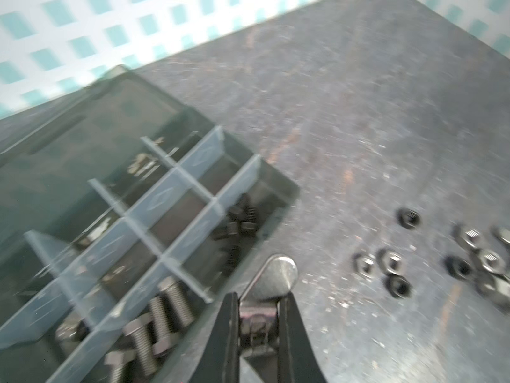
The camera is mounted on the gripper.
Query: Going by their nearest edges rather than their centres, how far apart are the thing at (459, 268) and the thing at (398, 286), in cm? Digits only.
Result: 5.5
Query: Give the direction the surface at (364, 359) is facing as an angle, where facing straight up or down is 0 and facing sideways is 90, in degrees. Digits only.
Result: 0
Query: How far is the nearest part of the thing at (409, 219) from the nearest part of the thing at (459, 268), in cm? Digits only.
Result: 4.6
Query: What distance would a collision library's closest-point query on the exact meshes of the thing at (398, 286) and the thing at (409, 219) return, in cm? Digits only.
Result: 5.9
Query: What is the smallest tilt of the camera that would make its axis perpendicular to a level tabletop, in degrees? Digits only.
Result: 25
